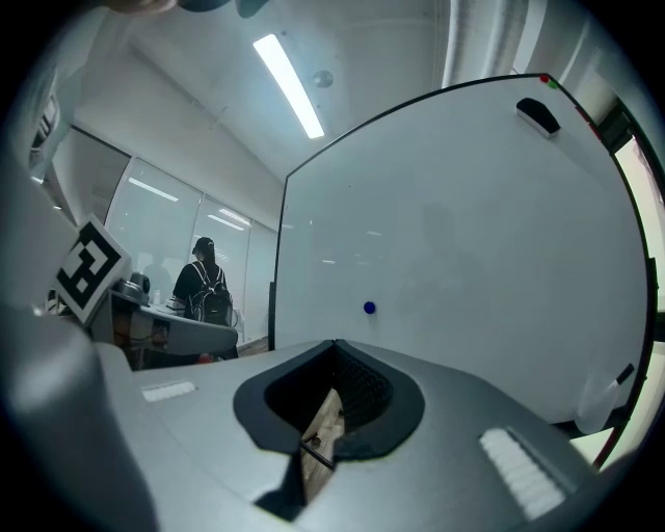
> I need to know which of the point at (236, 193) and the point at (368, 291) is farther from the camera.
point at (236, 193)
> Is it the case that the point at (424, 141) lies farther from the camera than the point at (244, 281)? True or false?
False.
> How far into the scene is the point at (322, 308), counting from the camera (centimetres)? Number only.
48.1
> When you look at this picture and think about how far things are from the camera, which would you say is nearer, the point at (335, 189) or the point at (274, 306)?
point at (335, 189)
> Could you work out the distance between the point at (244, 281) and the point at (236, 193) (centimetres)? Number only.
154.2
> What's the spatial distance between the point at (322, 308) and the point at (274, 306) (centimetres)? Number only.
30.1
